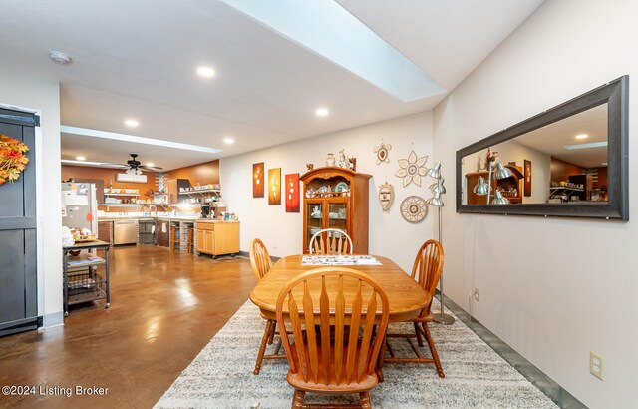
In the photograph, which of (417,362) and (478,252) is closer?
(417,362)

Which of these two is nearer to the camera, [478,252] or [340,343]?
[340,343]

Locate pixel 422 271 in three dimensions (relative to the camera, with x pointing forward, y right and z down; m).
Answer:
(2.21, 0.85, 0.55)

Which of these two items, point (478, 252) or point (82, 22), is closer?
point (82, 22)

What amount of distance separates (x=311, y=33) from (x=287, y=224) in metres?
3.87

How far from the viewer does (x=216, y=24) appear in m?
1.95

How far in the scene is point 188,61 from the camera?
7.99 ft

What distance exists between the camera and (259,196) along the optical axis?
6.18 meters

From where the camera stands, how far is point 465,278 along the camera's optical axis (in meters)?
2.86

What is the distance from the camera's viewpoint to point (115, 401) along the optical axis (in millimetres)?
1676

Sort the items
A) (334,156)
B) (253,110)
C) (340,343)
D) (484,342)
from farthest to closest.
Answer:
(334,156), (253,110), (484,342), (340,343)

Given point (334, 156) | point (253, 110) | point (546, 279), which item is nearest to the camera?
point (546, 279)

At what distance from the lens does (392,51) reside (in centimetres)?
324

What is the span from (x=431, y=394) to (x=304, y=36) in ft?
9.06

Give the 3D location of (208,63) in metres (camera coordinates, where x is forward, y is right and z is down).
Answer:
(2.48, -1.02, -1.30)

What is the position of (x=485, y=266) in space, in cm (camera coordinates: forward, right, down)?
(247, 153, 57)

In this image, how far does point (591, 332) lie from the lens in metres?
1.46

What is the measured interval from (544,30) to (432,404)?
98.4 inches

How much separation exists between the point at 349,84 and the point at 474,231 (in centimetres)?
200

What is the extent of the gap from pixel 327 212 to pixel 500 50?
116 inches

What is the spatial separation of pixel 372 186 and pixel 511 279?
8.31 ft

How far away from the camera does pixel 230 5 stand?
1771mm

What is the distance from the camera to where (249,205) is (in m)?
6.43
